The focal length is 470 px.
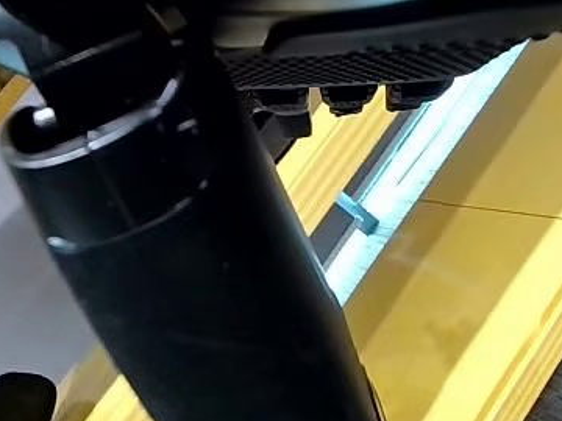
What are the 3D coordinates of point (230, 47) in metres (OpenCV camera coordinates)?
(-0.007, -0.021, 0.061)

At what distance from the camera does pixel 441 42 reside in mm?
63

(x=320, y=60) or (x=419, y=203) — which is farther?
(x=419, y=203)

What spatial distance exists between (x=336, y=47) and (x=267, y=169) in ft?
0.06

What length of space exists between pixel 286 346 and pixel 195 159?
0.03 m

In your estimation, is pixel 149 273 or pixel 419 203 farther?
pixel 419 203

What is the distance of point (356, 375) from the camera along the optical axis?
0.271 feet

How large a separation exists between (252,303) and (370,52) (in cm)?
3.9

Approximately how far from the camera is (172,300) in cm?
6.1

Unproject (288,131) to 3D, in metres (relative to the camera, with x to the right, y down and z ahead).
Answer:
(0.002, -0.022, 0.135)

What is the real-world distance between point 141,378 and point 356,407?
38 mm

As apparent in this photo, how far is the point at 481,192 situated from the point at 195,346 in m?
0.85

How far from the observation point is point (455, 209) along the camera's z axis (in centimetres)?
86.0

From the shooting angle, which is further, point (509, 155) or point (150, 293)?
point (509, 155)

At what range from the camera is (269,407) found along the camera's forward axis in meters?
0.07

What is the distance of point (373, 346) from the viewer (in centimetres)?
80.6

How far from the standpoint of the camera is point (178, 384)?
0.07 metres

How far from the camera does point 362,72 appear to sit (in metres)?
0.08

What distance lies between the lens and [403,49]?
0.07m

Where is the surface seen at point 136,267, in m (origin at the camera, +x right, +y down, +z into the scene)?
(-0.018, 0.007, 0.058)
